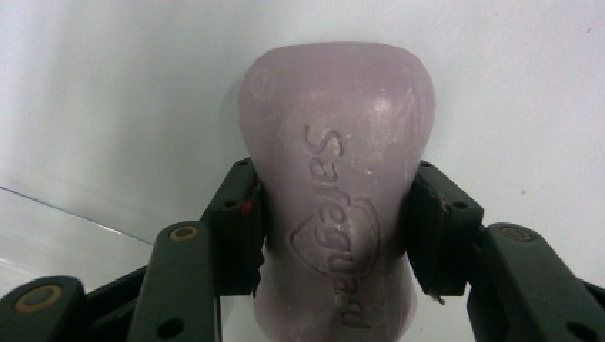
**Range to pixel (413,116)?
[1] 1.9 inches
[2] 2.9 inches**
[2] 2.9 inches

**Range to pixel (123,248)?
[1] 2.9 inches
[2] 4.5 inches
[3] 1.9 inches**
[2] 4.5 inches

**Range to pixel (438,215)?
[1] 4.3 inches
[2] 1.9 inches
[3] 6.3 inches
[4] 2.9 inches**
[4] 2.9 inches

**Range to pixel (561,23)?
[1] 2.4 inches
[2] 5.5 inches
[3] 3.6 inches
[4] 1.6 inches**
[3] 3.6 inches

